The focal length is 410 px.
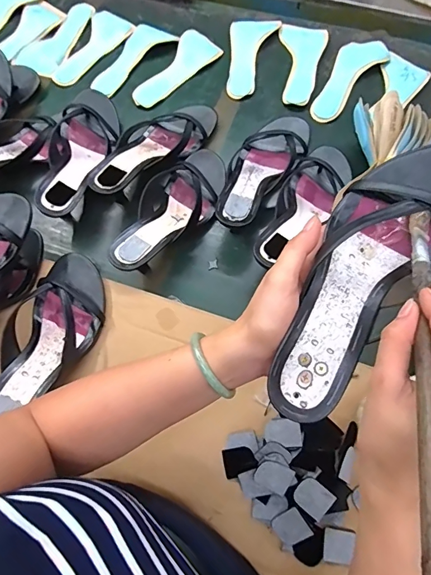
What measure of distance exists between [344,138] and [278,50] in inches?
8.69

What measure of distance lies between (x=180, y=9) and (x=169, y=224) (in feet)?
1.645

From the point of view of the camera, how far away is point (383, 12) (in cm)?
73.5

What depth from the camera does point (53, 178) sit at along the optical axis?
22.68 inches

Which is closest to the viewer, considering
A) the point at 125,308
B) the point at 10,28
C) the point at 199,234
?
the point at 125,308

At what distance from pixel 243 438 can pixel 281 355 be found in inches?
7.66

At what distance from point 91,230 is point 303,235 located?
0.405 metres

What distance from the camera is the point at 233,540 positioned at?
1.429 feet

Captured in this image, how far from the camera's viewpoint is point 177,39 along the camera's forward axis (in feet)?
2.446

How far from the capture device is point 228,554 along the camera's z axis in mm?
425

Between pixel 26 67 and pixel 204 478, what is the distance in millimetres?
720

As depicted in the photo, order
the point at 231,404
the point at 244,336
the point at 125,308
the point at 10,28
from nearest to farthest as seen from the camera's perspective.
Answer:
the point at 244,336 → the point at 231,404 → the point at 125,308 → the point at 10,28

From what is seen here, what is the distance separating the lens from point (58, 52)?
0.750 metres

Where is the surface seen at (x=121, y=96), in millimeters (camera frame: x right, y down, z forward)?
(-161, -330, 709)

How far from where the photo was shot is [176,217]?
0.586m

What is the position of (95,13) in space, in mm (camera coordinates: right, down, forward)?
(-230, -528, 791)

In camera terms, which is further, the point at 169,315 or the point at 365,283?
the point at 169,315

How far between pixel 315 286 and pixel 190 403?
13.9 centimetres

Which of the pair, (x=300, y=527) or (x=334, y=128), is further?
(x=334, y=128)

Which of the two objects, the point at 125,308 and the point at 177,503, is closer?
the point at 177,503

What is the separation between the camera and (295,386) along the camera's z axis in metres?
0.306

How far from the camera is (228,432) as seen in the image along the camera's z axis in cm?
47.0

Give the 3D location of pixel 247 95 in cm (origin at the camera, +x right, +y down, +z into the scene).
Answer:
(5.3, -32.3, 69.2)
